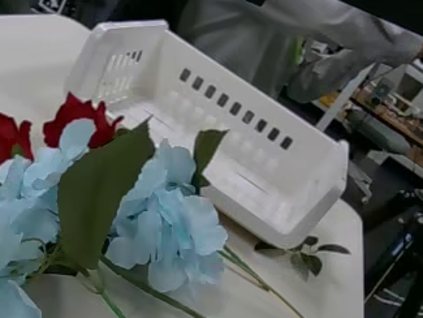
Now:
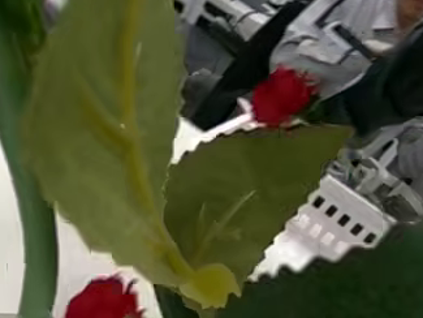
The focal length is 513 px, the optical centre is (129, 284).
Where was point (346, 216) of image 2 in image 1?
[265, 124]
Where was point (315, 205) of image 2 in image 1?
[235, 114]
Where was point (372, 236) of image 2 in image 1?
[290, 142]
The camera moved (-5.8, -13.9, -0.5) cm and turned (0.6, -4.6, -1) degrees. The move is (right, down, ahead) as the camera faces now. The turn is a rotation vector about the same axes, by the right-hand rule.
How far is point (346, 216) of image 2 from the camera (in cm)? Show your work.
Same point in image 1: (265, 124)
Lens distortion: small
Corrected for the turn = (265, 124) rotated by (-0.6, 4.6, 1) degrees = (312, 129)
Parallax in y = 129 - 216 = -87 px
Pixels from centre = 129 - 284 = -155 px
Depth = (focal length * move down - pixels from centre * move ahead) / parallax = (513 * (-13.9) - (-155) * (-0.5)) / (-87) = (-7130.7 - 77.5) / (-87) = -7208.2 / (-87) = 82.9 cm
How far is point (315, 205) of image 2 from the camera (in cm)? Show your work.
Same point in image 1: (235, 114)
Lens distortion: small
Corrected for the turn = (235, 114) rotated by (-0.6, 4.6, 1) degrees = (281, 119)
Parallax in y = 119 - 205 = -86 px
Pixels from centre = 119 - 284 = -165 px
Depth = (focal length * move down - pixels from centre * move ahead) / parallax = (513 * (-13.9) - (-165) * (-0.5)) / (-86) = (-7130.7 - 82.5) / (-86) = -7213.2 / (-86) = 83.9 cm
